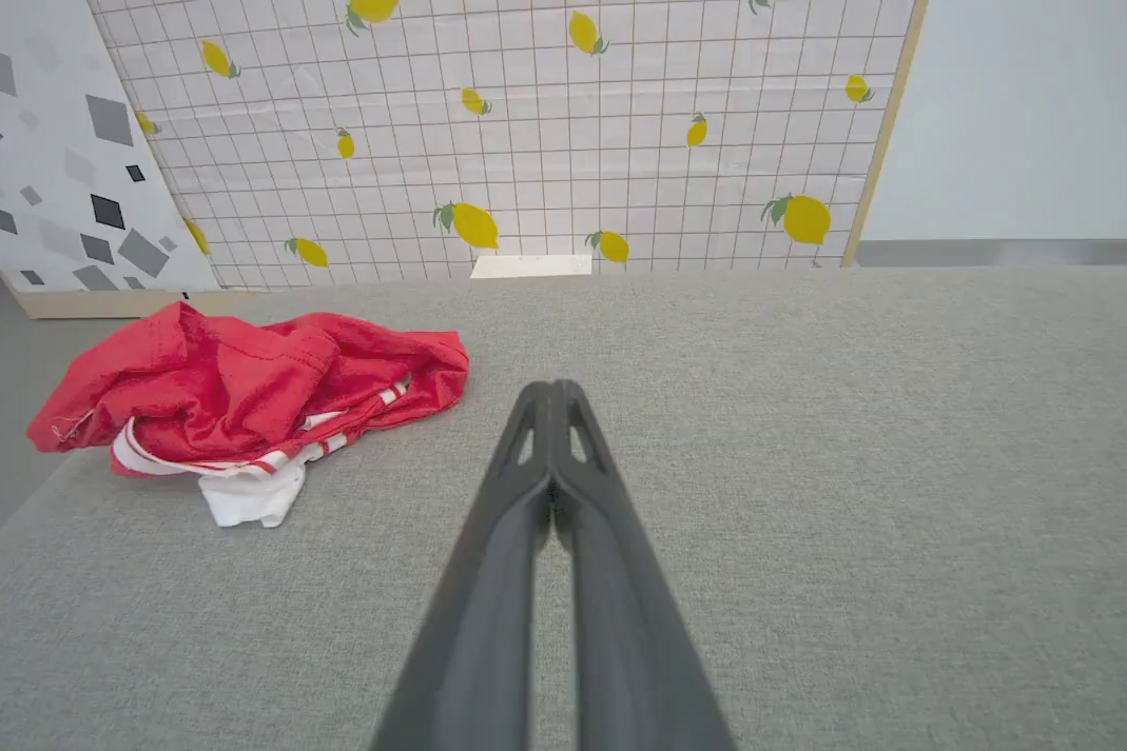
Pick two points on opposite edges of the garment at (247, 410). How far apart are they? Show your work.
Actual size ≈ 11.3 cm
Edge pixels: (238, 525), (254, 324)
Size in pixels = √((254 − 238)² + (525 − 324)²) = 202 px
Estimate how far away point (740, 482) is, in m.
0.252
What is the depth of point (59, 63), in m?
0.830
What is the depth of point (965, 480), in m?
0.244
